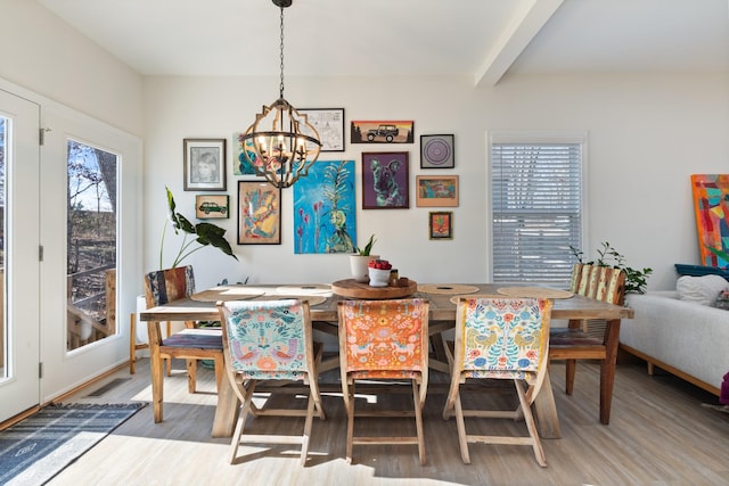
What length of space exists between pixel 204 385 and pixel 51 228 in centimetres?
158

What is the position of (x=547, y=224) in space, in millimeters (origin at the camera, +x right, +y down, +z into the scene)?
(1826, -182, 3615)

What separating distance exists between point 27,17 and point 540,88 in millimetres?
4133

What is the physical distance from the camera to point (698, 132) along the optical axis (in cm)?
356

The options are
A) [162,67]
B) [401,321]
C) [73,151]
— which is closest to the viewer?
[401,321]

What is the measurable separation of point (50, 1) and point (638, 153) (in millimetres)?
5019

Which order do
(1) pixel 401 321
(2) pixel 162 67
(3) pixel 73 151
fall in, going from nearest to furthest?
(1) pixel 401 321
(3) pixel 73 151
(2) pixel 162 67

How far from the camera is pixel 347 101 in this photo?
3553 mm

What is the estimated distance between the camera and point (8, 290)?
2.28m

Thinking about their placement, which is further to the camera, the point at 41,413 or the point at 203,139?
the point at 203,139

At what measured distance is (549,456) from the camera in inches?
74.4

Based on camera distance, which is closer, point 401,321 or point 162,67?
point 401,321

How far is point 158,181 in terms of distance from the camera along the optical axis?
11.7 feet

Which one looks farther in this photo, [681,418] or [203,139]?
[203,139]

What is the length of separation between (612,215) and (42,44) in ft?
16.1

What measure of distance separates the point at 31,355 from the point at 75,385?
1.55ft

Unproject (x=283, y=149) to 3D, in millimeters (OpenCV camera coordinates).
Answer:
(-461, -529, 2051)

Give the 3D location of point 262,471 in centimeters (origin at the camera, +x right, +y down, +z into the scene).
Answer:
(-50, 112, 178)

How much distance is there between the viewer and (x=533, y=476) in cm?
173

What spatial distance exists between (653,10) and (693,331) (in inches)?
89.0

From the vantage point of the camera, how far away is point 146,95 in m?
3.56

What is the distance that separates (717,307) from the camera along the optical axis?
2562mm

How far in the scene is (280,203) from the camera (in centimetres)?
356
